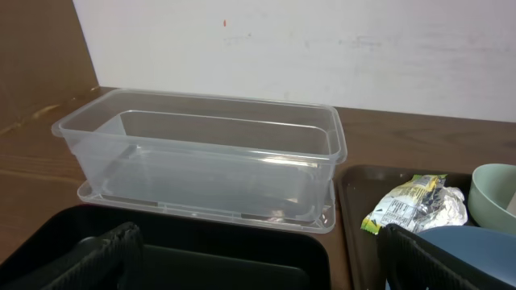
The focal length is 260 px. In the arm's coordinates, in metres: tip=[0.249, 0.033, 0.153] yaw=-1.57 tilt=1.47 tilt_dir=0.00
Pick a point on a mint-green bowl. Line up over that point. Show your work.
Mint-green bowl: at (493, 182)
Spot straight below the gripper: below the picture
Gap right in the picture ≈ 0.315 m
Gap up in the picture ≈ 0.205 m
Picture right, in the arm's axes = (cos(yaw), sin(yaw)) = (cos(-1.57), sin(-1.57)) = (0.001, -1.000)
Picture up, in the arm's axes = (-sin(yaw), cos(yaw)) = (1.000, 0.001)
Move = gap right × picture right + gap up × picture up = 0.315 × (0.001, -1.000) + 0.205 × (1.000, 0.001) = (0.205, -0.315) m
Target = tip + move = (0.249, 0.033) + (0.205, -0.315) = (0.454, -0.282) m
Distance to move = √(0.205² + (-0.315)²) = 0.376 m
Lined up to begin with (within 0.02 m)? 0.376 ≥ 0.02, so no
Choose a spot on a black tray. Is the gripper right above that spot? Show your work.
Black tray: at (203, 254)
Spot straight below the gripper: below the picture
Gap right in the picture ≈ -0.053 m
Gap up in the picture ≈ 0.109 m
Picture right, in the arm's axes = (cos(yaw), sin(yaw)) = (cos(-1.57), sin(-1.57)) = (0.001, -1.000)
Picture up, in the arm's axes = (-sin(yaw), cos(yaw)) = (1.000, 0.001)
Move = gap right × picture right + gap up × picture up = -0.053 × (0.001, -1.000) + 0.109 × (1.000, 0.001) = (0.109, 0.053) m
Target = tip + move = (0.249, 0.033) + (0.109, 0.053) = (0.358, 0.086) m
Distance to move = √(0.109² + 0.053²) = 0.121 m
Lined up (within 0.02 m)? 0.121 ≥ 0.02, so no
